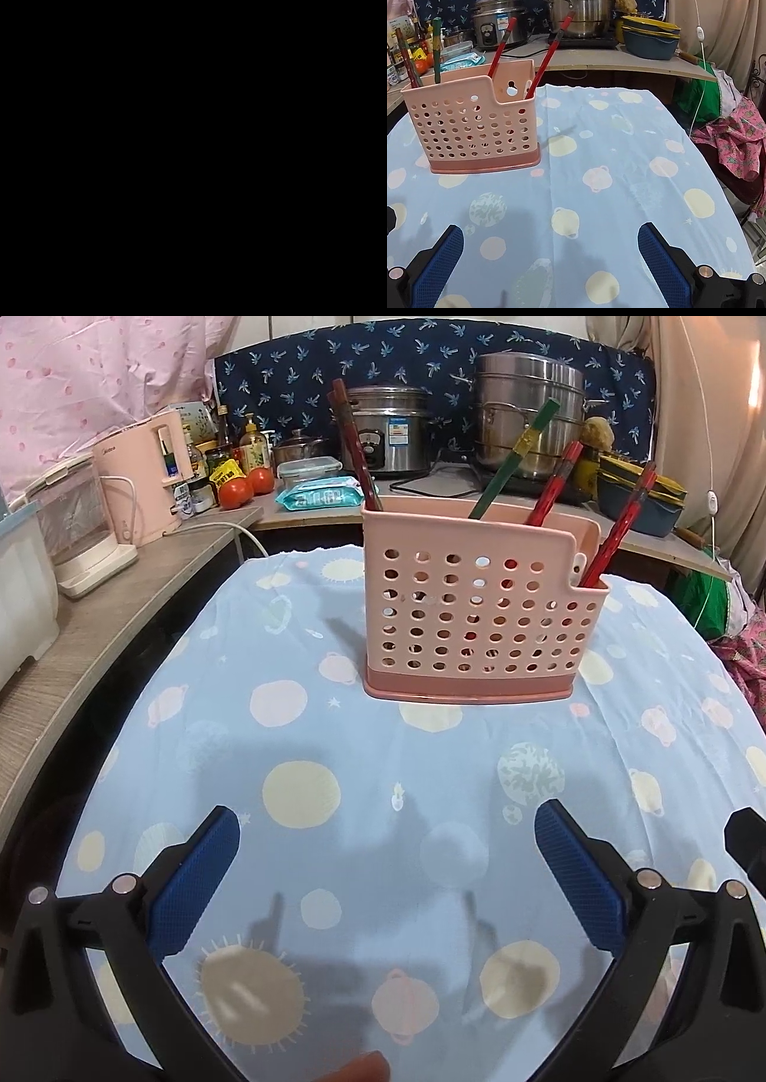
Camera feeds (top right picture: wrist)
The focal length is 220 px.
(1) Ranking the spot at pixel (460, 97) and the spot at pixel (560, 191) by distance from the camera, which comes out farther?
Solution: the spot at pixel (560, 191)
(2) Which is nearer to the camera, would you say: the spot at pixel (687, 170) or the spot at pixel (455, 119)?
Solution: the spot at pixel (455, 119)
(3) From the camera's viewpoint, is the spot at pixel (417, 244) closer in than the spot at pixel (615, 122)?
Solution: yes
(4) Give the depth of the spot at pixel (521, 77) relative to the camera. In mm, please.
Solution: approx. 293mm
